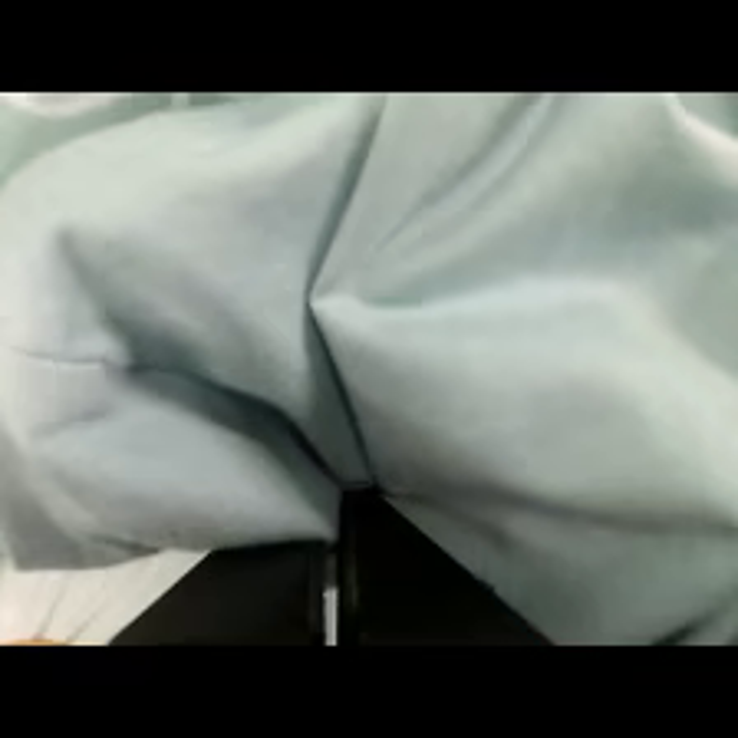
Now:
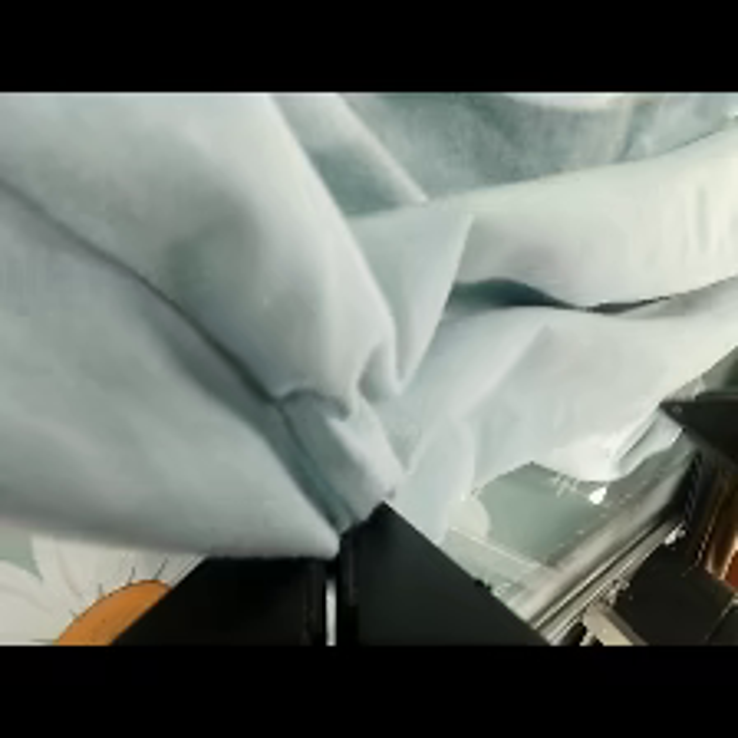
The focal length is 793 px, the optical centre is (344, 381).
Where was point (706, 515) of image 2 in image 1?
out of view
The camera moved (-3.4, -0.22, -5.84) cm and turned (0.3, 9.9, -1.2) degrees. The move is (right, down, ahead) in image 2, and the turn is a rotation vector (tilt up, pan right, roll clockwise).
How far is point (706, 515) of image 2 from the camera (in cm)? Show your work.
Same point in image 1: out of view, so can't triangulate
Estimated depth ~ 70.2 cm
